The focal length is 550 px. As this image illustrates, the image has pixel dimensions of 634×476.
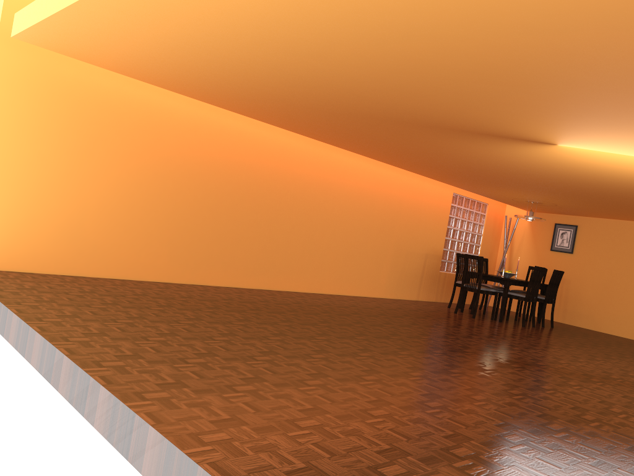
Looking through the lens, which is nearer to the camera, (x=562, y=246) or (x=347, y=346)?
(x=347, y=346)

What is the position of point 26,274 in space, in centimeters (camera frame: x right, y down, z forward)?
(-232, 29, 440)

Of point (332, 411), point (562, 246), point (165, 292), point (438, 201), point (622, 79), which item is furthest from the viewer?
point (562, 246)

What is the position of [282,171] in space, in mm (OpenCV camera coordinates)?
(-387, -742, 6182)

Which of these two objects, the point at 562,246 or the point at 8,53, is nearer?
the point at 8,53

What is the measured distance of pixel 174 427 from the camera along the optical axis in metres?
1.83

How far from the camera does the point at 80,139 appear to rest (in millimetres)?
4670

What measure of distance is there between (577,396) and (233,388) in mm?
2288

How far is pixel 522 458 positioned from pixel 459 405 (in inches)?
24.5

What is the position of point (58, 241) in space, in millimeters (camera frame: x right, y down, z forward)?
(-2190, 29, 4651)

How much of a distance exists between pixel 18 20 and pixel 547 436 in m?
4.10

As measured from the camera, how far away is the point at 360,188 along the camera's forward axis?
7.08 m

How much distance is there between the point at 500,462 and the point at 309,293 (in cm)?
464

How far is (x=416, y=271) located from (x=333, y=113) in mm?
4121

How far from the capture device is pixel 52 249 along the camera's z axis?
4627 millimetres

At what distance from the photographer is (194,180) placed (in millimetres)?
5451

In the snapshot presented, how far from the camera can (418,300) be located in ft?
27.0

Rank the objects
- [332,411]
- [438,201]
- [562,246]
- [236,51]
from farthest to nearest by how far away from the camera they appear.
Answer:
1. [562,246]
2. [438,201]
3. [236,51]
4. [332,411]

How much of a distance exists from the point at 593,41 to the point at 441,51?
689 millimetres

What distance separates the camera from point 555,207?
811cm

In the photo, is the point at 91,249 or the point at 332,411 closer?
the point at 332,411

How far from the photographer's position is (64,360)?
243 cm

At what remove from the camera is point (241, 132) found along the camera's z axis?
5752mm
